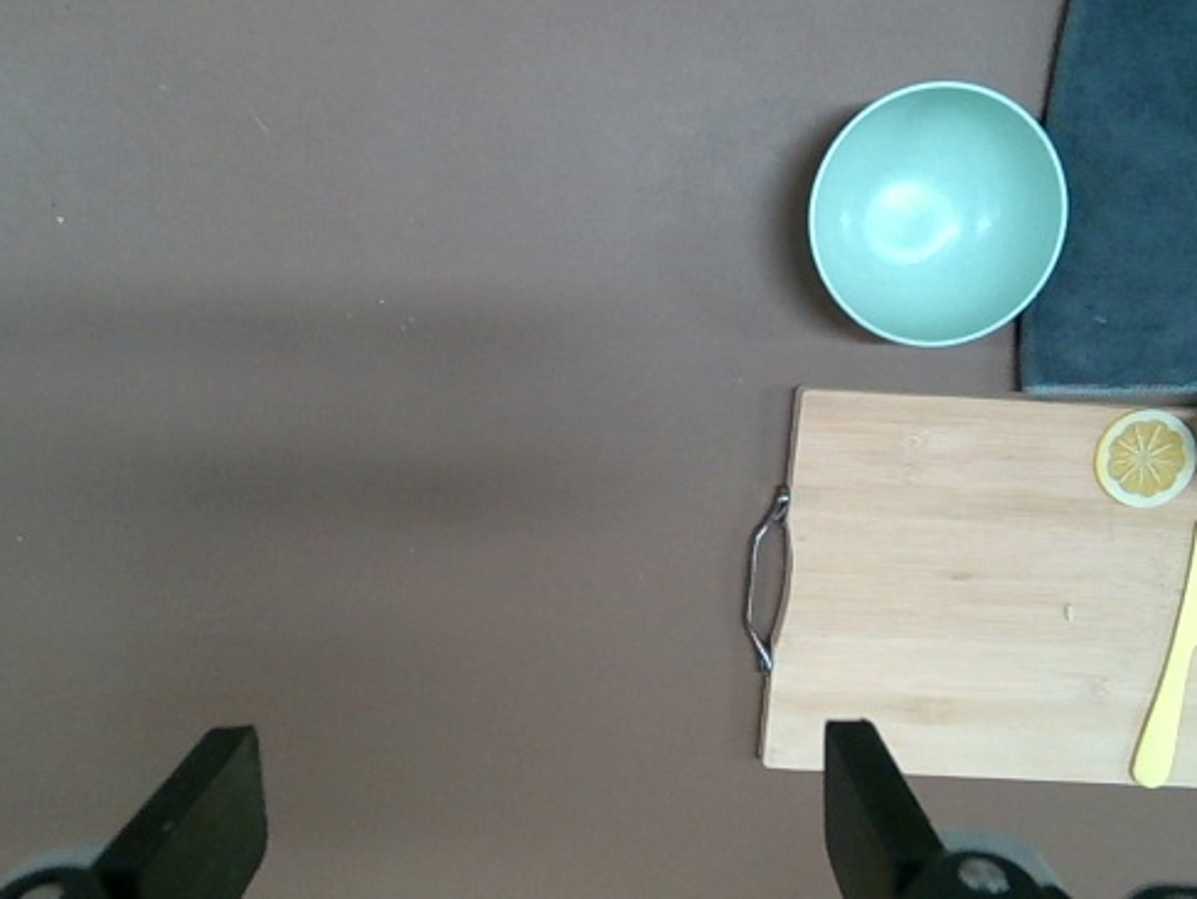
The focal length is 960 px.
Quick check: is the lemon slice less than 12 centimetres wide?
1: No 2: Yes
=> 2: Yes
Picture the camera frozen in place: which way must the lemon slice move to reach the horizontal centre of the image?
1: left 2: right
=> 1: left
